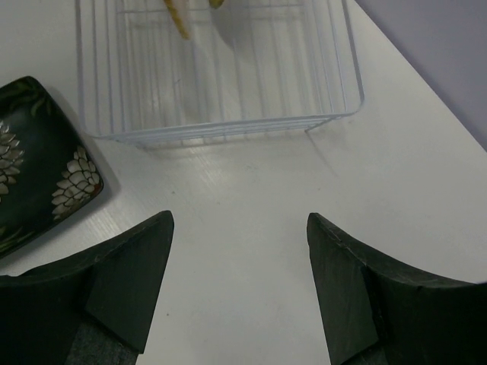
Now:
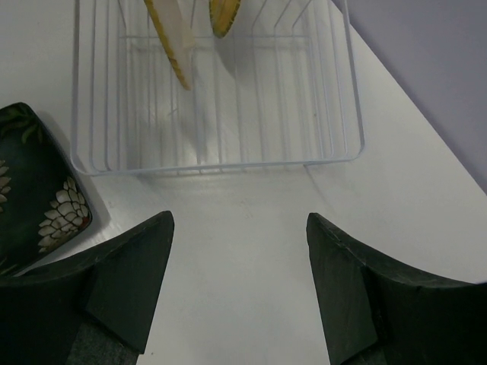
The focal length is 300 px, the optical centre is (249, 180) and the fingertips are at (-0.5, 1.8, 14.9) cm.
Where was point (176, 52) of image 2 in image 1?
[174, 1]
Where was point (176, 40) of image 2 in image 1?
out of view
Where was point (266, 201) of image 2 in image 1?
[269, 166]
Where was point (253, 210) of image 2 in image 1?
[256, 178]
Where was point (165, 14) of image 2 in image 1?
out of view
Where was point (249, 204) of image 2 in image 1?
[252, 169]
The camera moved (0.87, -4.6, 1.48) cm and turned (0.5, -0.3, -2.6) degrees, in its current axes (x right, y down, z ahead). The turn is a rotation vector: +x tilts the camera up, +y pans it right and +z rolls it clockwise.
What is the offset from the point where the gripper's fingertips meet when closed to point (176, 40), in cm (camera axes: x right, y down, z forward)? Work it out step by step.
In image 1: out of view, so can't triangulate
Estimated depth ≈ 26.6 cm
Right of the camera ≈ -6.5 cm
Down from the camera ≈ -12.6 cm
From the fingertips = (right, down, depth) - fingertips = (-6.5, -12.6, 26.6) - (-0.5, 1.8, 14.9) = (-6.0, -14.4, 11.7) cm
Between the fingers? no
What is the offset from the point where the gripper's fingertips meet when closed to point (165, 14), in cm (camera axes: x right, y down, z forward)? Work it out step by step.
In image 1: out of view, so can't triangulate
Estimated depth ≈ 23.9 cm
Right of the camera ≈ -6.8 cm
Down from the camera ≈ -13.4 cm
From the fingertips = (right, down, depth) - fingertips = (-6.8, -13.4, 23.9) - (-0.5, 1.8, 14.9) = (-6.3, -15.2, 9.0) cm
Between the fingers? no
